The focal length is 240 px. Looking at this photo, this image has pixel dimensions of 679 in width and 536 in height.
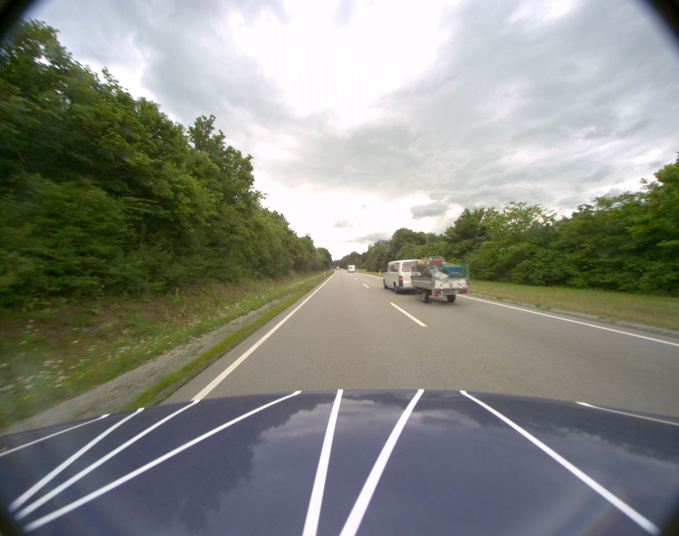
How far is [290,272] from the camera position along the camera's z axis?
1337 inches

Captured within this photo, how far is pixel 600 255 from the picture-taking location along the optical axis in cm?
1760

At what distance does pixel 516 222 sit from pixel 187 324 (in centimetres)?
3339

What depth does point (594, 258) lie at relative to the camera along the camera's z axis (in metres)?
18.3

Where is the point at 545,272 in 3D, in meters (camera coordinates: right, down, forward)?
(17.73, 0.15, 20.65)

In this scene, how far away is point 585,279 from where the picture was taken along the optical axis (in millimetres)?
18151

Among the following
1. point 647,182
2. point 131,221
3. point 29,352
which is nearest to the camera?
point 29,352

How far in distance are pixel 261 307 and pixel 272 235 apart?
16.0 meters

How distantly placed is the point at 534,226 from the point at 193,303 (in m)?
32.2

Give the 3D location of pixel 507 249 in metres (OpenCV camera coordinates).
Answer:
(18.13, -2.30, 25.90)

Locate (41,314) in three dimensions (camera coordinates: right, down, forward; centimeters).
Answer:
(-711, 103, 566)

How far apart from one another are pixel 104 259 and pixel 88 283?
1054 mm

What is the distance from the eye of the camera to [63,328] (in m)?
5.57

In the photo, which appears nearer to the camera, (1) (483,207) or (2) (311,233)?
(1) (483,207)

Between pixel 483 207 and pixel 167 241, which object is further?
pixel 483 207

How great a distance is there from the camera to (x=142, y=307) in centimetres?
809

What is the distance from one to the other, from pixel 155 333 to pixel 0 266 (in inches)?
128

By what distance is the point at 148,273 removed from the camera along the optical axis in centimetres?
900

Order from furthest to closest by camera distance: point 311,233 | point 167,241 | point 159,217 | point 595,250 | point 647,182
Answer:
point 311,233
point 595,250
point 647,182
point 167,241
point 159,217

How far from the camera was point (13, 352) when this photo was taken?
455 centimetres

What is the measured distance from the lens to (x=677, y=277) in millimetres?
13447

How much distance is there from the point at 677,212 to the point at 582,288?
725cm
